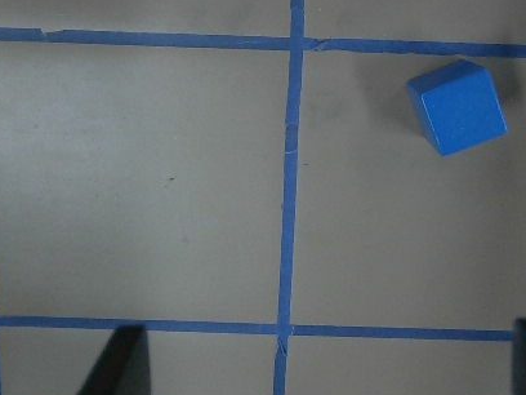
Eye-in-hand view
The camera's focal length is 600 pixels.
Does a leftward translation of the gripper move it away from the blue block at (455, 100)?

Yes

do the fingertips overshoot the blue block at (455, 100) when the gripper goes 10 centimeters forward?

No

